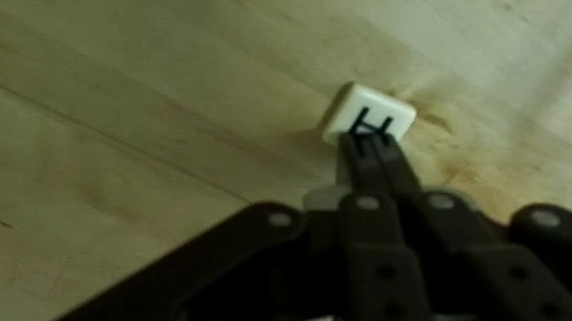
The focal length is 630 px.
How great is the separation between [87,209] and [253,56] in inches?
2.89

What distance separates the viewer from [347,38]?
157mm

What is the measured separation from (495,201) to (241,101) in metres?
0.080

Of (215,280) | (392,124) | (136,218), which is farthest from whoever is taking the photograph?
(136,218)

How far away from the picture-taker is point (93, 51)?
15.9 centimetres

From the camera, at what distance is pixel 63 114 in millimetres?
171

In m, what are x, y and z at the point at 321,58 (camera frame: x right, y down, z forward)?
(0.009, -0.026, 0.161)

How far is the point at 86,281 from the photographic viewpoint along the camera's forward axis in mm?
209

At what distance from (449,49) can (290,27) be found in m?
0.040

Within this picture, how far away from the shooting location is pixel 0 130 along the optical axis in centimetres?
17.4

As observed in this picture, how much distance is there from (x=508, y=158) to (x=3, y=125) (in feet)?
0.463

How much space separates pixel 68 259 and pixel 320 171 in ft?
0.288

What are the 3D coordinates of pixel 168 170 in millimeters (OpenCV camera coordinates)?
(-34, 3, 182)

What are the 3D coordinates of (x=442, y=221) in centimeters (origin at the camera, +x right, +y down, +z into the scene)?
(3.0, 1.2, 12.4)

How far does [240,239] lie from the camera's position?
11.4 centimetres

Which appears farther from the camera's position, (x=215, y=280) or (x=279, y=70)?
(x=279, y=70)

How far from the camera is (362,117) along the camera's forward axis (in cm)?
16.7

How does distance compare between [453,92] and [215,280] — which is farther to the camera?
[453,92]

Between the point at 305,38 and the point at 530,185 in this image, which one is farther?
the point at 530,185

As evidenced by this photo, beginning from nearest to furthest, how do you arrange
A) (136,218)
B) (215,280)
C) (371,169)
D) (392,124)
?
(215,280)
(371,169)
(392,124)
(136,218)

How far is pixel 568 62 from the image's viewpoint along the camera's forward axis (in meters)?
0.161

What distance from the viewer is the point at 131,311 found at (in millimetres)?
95

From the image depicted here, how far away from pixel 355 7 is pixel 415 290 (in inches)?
3.14
